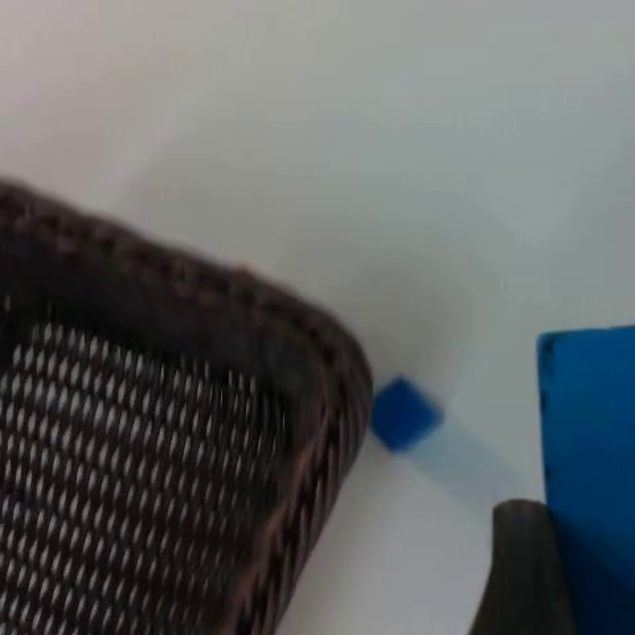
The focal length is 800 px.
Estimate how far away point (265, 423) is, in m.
0.426
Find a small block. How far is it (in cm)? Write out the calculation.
Location: (402, 413)
Opposite edges: (381, 389), (420, 438)
Size in the image = sqrt((420 - 381)^2 + (438 - 389)^2) = 63 px
Physical size: about 3.3 cm
Depth = focal length * physical size / size in the image = 800 * 3.3 / 63 = 41.9 cm
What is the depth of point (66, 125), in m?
0.502
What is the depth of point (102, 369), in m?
0.445
